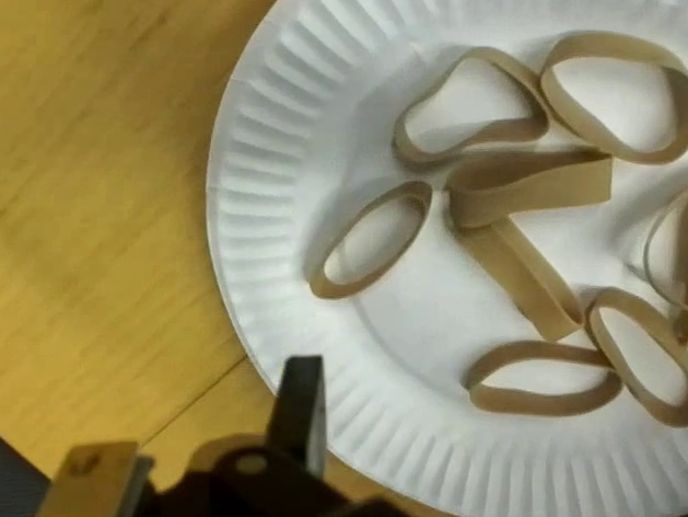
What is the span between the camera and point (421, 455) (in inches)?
12.26

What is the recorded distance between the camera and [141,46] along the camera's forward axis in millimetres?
286

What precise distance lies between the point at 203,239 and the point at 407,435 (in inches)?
4.30

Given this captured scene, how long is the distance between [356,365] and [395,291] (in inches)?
1.40

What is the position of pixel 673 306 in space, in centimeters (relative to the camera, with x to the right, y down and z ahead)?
(10.9, 1.6, 25.9)

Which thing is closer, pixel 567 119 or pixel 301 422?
pixel 301 422

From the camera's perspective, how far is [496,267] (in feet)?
0.89

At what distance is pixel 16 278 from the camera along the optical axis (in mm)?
344

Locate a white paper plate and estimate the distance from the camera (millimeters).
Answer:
(294, 70), 268 millimeters

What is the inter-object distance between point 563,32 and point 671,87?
0.04 metres

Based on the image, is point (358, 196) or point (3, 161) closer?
point (358, 196)

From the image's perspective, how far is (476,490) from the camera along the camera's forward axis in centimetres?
30.9

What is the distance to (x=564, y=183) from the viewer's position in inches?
9.88

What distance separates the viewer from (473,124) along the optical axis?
261 millimetres

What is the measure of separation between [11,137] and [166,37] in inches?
3.12

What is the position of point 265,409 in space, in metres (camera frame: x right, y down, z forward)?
(-0.033, 0.063, 0.335)

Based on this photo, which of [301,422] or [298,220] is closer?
[301,422]

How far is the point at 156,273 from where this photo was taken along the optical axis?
32.3 cm
